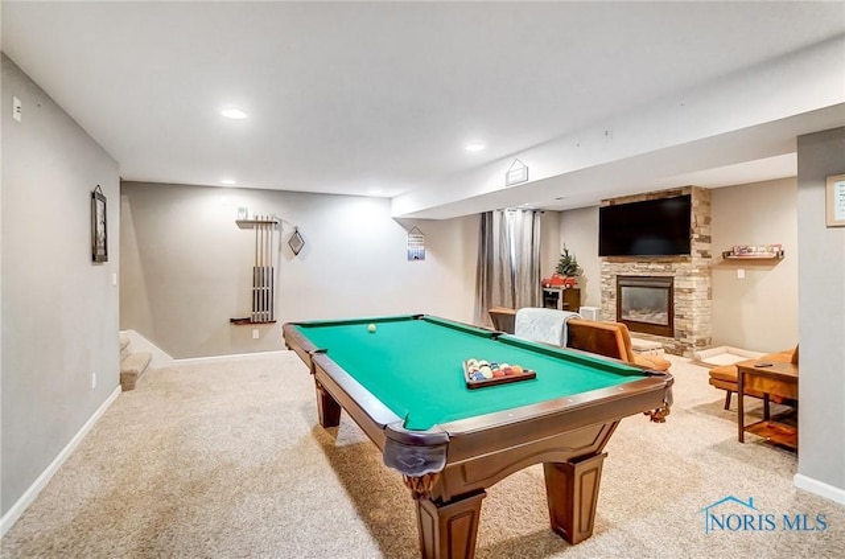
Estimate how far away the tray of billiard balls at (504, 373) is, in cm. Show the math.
Edges: (465, 383), (535, 371)
Actual size ≈ 33.4 cm
Size in pixels = √((535 - 465)² + (383 - 371)²) = 71 px
Focal length ≈ 410 px
Depth = focal length · actual size / size in pixels = 410 · 33.4 / 71 = 192.9 cm
